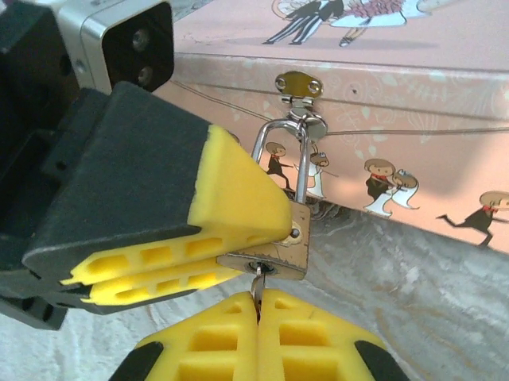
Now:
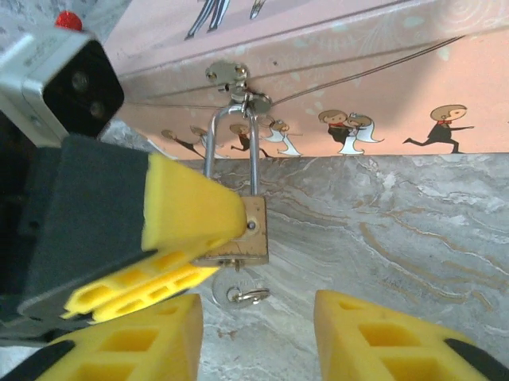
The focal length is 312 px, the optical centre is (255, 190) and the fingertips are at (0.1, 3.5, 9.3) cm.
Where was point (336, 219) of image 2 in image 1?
[352, 296]
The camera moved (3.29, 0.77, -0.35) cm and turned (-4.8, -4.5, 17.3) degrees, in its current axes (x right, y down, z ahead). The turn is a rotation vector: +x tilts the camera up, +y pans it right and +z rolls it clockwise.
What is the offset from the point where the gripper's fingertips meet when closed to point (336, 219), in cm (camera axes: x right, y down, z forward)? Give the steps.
Match in image 1: (352, 296)
Lens distortion: small
With the camera's turn undone = (352, 296) rotated by (4.8, 4.5, -17.3) degrees = (401, 233)
Disparity in x = 401 - 336 = 65 px
Pixels from centre = 401 - 255 = 146 px
Depth = (focal length · move right - pixels from centre · move ahead) / disparity = (312 · 3.29 - 146 · (-0.35)) / 65 = (1026.48 - (-51.1)) / 65 = 1077.58 / 65 = 16.6 cm
Right of the camera = (x - centre x) · depth / focal length = (336 - 255) · 16.6 / 312 = 4.3 cm
Down from the camera = (y - centre y) · depth / focal length = (219 - 190) · 16.6 / 312 = 1.5 cm
Offset = (right, down, depth) - fingertips = (4.3, 1.5, 16.6) - (0.1, 3.5, 9.3) = (4.2, -2.0, 7.3) cm
Is that point where the fingertips would close? no
